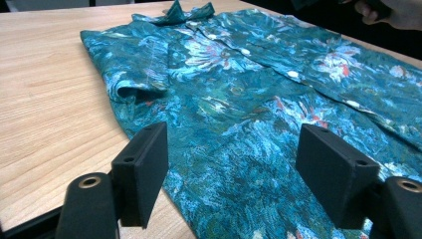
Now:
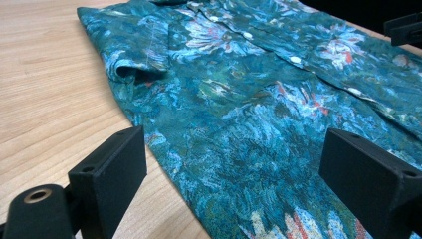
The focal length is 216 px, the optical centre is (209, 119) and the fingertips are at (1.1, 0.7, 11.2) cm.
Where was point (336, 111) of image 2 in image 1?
[336, 124]
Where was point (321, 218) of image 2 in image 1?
[325, 236]
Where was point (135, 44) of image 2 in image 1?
[136, 64]
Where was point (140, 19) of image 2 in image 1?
[141, 40]
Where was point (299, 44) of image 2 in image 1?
[296, 58]
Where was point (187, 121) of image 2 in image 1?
[187, 140]
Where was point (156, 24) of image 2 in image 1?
[156, 44]
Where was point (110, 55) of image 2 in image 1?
[112, 76]
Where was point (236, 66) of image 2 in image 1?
[235, 82]
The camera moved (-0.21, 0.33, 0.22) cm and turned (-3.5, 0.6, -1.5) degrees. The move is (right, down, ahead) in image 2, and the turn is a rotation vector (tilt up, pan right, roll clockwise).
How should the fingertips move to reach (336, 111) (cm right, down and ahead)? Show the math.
Match in image 1: (336, 124)
Lens distortion: small
Without the rotation = (336, 124) rotated by (3.5, -0.6, 1.5) degrees = (333, 114)
Shift in x = 333 − 336 = -3 px, too small to triangulate
Depth ≈ 20.0 cm
Right of the camera = (x − centre x) × depth ÷ focal length = (336 − 209) × 20.0 ÷ 216 = 11.8 cm
Down from the camera = (y − centre y) × depth ÷ focal length = (111 − 119) × 20.0 ÷ 216 = -0.7 cm
Offset = (right, down, depth) − fingertips = (11.8, -0.7, 20.0) − (1.1, 0.7, 11.2) = (10.7, -1.4, 8.8) cm
Between the fingers? no
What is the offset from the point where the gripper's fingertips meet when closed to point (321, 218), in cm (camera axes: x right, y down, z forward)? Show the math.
Match in image 1: (325, 236)
Lens distortion: small
Without the rotation = (325, 236) rotated by (3.5, -0.6, 1.5) degrees = (316, 222)
Shift in x = 316 − 321 = -5 px, too small to triangulate
Depth ≈ 12.3 cm
Right of the camera = (x − centre x) × depth ÷ focal length = (321 − 209) × 12.3 ÷ 216 = 6.4 cm
Down from the camera = (y − centre y) × depth ÷ focal length = (218 − 119) × 12.3 ÷ 216 = 5.6 cm
Offset = (right, down, depth) − fingertips = (6.4, 5.6, 12.3) − (1.1, 0.7, 11.2) = (5.3, 4.9, 1.1) cm
Between the fingers? no
